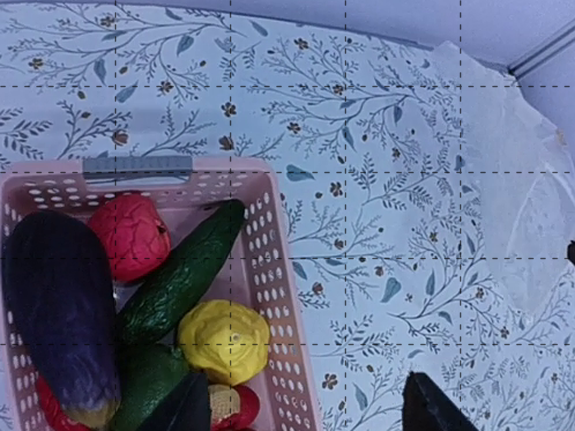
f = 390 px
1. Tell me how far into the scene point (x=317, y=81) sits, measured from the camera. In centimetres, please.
45.3
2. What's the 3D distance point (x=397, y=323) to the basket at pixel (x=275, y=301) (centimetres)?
17.2
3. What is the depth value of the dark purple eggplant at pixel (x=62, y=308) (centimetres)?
20.2
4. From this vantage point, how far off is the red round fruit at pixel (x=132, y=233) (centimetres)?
26.6
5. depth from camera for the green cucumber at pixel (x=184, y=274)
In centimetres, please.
29.4
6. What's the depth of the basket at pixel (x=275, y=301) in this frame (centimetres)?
30.4
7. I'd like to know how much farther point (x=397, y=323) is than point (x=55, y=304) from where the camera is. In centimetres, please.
20.5
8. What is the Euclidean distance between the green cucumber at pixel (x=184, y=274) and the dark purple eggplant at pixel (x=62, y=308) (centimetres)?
10.6
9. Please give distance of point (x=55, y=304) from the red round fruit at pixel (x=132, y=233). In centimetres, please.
8.1
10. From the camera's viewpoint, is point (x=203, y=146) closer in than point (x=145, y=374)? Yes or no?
no
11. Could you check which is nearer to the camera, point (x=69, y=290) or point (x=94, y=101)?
point (x=69, y=290)
